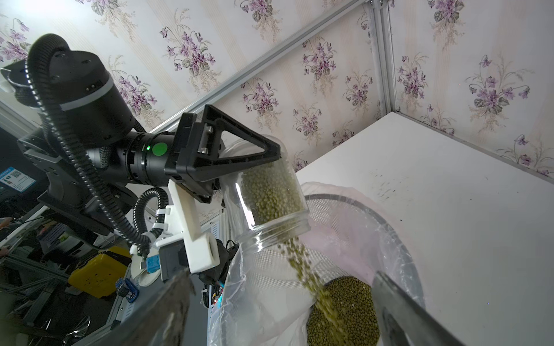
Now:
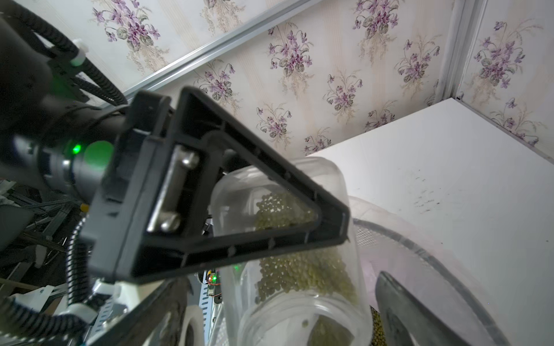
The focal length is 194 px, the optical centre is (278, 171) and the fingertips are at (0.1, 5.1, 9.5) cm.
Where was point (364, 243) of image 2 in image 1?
[322, 211]
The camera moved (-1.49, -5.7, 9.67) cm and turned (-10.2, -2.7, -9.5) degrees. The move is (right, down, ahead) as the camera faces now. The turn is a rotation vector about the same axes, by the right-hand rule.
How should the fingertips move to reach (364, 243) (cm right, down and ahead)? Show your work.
Match in image 1: (322, 211)
Lens distortion: small
Without the rotation = (322, 211) rotated by (10.2, 2.7, 9.5) degrees = (326, 184)
Parallax in y = 184 − 243 = -59 px
Pixels from centre = 184 − 171 = 13 px
Depth = (focal length × move down − pixels from centre × move ahead) / parallax = (194 × (-5.7) − 13 × 9.67) / (-59) = (-1105.8 − 125.71) / (-59) = -1231.51 / (-59) = 20.9 cm
Right of the camera ≈ 9.2 cm
Down from the camera ≈ 7.3 cm
From the fingertips = (right, down, depth) − fingertips = (9.2, 7.3, 20.9) − (0.1, 5.1, 9.5) = (9.1, 2.2, 11.4) cm
Is that point where the fingertips would close? no
